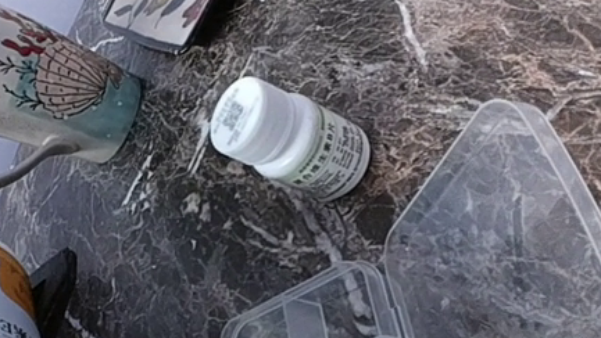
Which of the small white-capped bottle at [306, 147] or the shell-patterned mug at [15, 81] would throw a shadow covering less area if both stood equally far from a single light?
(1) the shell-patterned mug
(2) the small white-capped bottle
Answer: (2)
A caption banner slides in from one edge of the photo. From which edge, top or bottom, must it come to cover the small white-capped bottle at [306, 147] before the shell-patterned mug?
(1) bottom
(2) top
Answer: (1)
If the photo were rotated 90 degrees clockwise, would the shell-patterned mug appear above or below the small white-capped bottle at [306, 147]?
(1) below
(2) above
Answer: (2)
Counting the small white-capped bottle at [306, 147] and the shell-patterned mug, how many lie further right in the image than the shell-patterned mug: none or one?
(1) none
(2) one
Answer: (2)
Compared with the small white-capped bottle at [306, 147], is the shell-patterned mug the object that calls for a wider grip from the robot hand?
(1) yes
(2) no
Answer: (1)
